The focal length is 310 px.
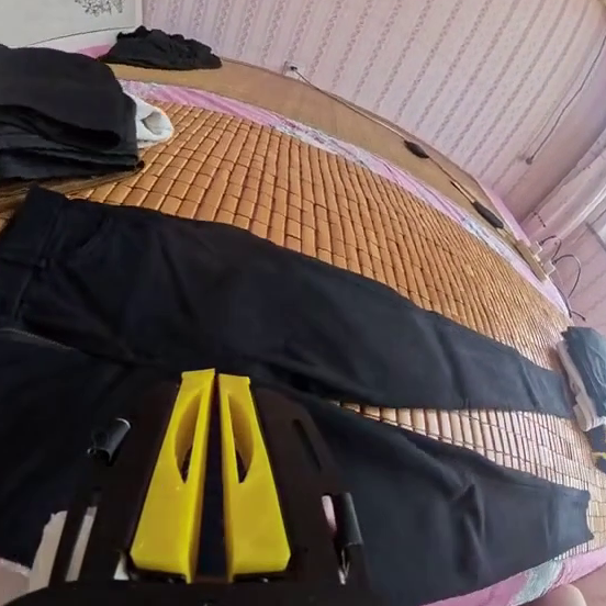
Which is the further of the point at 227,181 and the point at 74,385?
the point at 227,181

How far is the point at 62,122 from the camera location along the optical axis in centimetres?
23.6

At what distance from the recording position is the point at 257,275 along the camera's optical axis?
0.33 m

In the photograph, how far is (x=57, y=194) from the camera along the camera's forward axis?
0.27 m

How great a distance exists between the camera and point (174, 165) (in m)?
0.43

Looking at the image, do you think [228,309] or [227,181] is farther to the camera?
[227,181]

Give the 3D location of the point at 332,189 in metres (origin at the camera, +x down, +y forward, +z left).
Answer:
(-0.219, 0.597, -0.063)

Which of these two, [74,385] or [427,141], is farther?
[427,141]

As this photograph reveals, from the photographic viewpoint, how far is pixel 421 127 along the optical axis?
162.5cm

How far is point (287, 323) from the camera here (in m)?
0.30

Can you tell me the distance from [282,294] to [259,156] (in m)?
0.36

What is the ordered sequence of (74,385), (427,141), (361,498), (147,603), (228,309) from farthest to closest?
(427,141) > (228,309) > (361,498) > (74,385) > (147,603)

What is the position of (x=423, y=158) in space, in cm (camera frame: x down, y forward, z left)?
(-62.3, 126.3, -53.5)

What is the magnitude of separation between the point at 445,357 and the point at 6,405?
1.577ft

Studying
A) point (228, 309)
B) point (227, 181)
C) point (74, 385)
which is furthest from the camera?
point (227, 181)

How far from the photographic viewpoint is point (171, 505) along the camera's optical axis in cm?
5.7

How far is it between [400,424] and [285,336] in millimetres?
155

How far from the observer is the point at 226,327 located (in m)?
0.27

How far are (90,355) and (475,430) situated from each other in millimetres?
453

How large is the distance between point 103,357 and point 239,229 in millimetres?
229

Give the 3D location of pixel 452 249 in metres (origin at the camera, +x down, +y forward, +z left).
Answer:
(-0.132, 0.701, -0.350)

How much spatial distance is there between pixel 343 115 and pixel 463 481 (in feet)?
4.23

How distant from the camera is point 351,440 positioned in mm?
244
